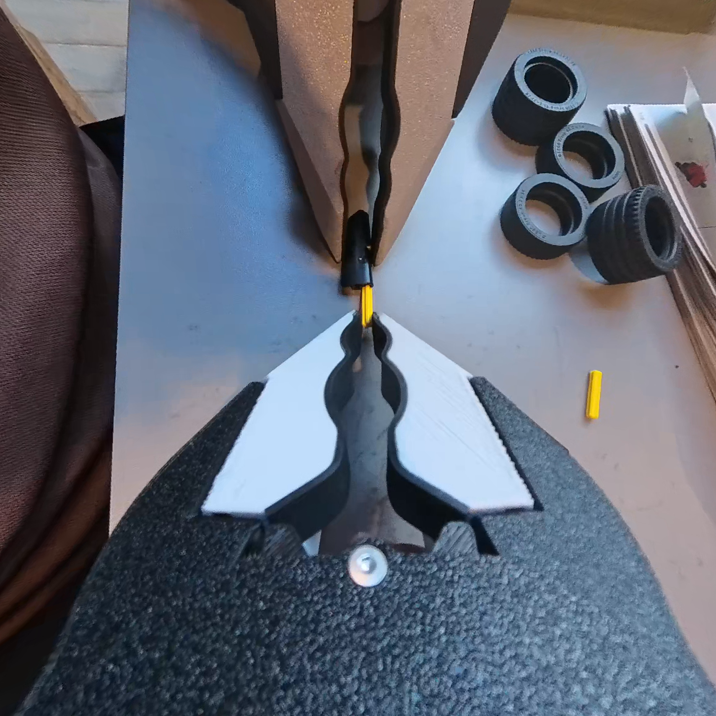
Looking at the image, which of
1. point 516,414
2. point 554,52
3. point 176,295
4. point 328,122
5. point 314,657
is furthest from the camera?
point 554,52

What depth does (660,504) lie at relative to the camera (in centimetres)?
15.4

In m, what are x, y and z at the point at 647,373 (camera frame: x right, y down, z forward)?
(0.149, 0.008, 0.167)

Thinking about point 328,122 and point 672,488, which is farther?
point 672,488

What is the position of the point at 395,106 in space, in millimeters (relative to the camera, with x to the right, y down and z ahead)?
(14, -94, 122)

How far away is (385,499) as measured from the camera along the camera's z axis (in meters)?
0.144

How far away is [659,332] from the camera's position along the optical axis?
172 millimetres

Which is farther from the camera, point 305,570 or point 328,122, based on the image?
point 328,122

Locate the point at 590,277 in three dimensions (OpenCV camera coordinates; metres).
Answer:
(0.125, -0.044, 0.175)

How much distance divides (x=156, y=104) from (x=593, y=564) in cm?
24.2

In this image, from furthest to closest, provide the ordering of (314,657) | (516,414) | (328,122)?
(328,122), (516,414), (314,657)

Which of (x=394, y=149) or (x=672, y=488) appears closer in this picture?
(x=394, y=149)

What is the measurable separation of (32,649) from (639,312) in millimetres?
351

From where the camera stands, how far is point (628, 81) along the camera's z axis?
8.10 inches

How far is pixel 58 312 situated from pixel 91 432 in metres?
0.053

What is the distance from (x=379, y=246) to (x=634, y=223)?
11.4 centimetres

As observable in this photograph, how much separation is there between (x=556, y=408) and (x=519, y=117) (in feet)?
0.509

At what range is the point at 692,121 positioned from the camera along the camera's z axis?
17.6cm

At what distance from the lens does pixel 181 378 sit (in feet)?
0.478

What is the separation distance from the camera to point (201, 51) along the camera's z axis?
17.8 centimetres

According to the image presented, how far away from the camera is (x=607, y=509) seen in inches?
2.47

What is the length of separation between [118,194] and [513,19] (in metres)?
0.262

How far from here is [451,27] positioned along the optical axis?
4.36 inches
